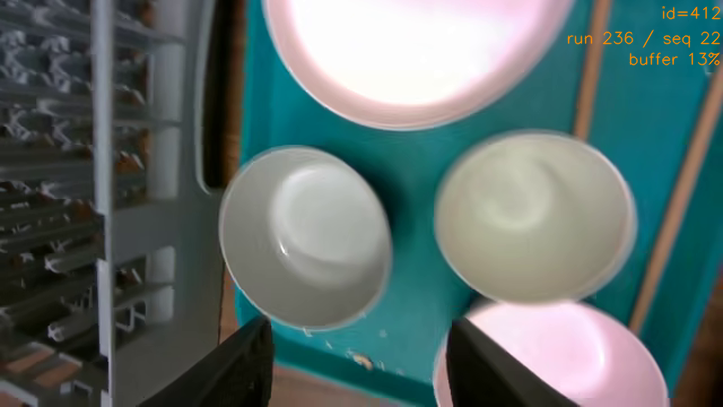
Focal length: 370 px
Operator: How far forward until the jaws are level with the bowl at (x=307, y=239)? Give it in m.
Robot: 0.169
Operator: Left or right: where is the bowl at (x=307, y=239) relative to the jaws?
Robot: left
